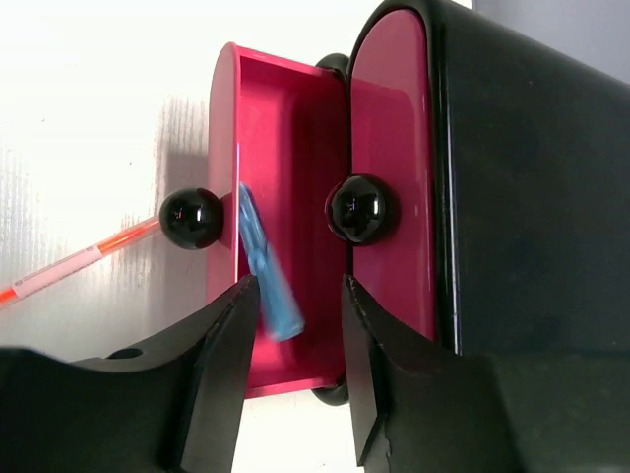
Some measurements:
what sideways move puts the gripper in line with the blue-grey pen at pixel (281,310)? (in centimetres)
left 1.0
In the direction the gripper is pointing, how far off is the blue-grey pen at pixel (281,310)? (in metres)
0.010
